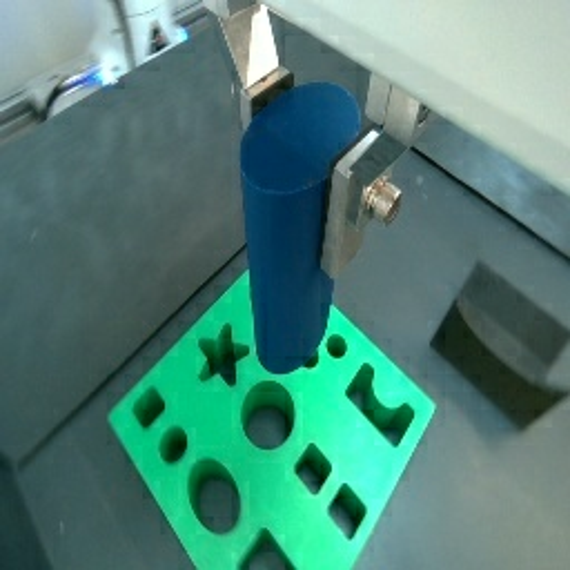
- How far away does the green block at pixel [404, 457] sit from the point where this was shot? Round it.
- 32 cm.
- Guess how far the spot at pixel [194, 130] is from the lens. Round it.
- 44 cm.
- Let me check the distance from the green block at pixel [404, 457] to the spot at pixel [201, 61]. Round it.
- 41 cm.
